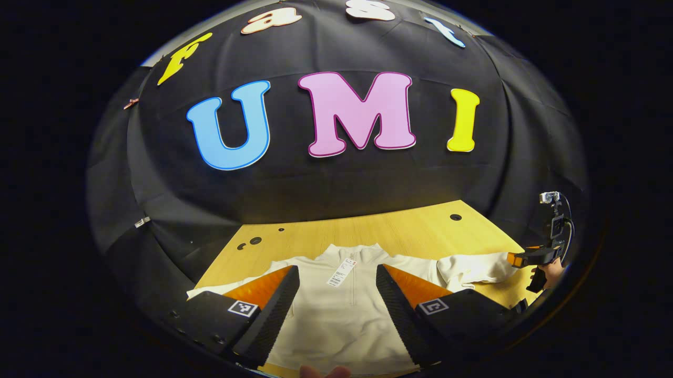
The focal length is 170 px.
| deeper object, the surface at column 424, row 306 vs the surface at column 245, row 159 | the surface at column 245, row 159 |
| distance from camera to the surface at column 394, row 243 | 20.2 inches |
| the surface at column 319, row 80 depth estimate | 15.1 inches |
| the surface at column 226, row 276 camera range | 16.2 inches |
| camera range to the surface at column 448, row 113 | 17.3 inches |
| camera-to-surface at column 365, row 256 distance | 18.3 inches |
